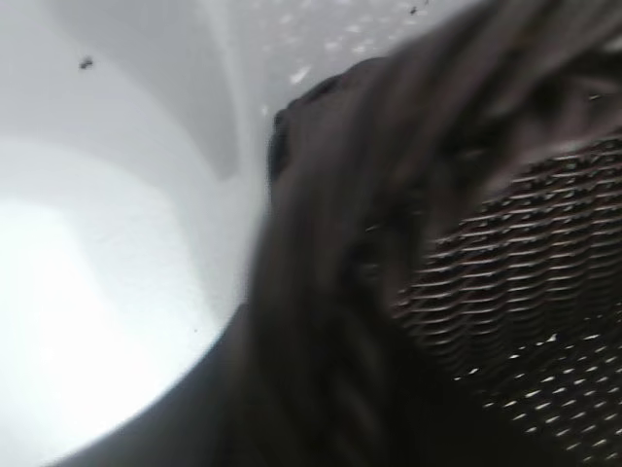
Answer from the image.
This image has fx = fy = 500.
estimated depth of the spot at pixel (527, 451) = 65 mm
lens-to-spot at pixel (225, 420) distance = 69 mm
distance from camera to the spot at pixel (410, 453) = 86 mm
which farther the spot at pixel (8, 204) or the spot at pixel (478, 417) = The spot at pixel (8, 204)
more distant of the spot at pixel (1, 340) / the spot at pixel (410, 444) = The spot at pixel (1, 340)
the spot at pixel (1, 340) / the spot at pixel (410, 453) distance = 116 mm
